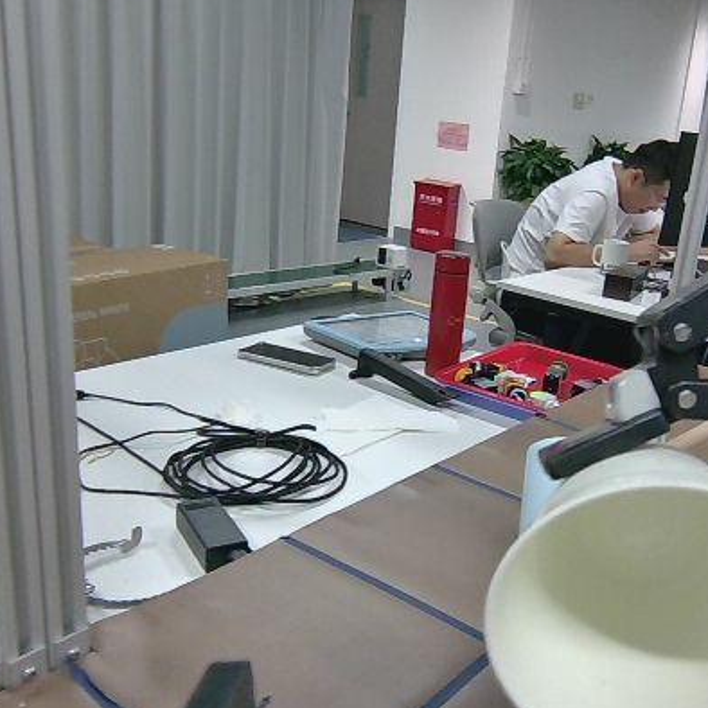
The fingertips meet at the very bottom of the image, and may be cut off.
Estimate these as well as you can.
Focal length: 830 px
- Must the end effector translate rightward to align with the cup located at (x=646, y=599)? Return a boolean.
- True
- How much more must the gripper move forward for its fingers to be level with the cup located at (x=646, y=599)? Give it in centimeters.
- 12.9 cm
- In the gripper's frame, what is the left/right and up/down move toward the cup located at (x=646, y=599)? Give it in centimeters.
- 5.6 cm right and 3.4 cm down
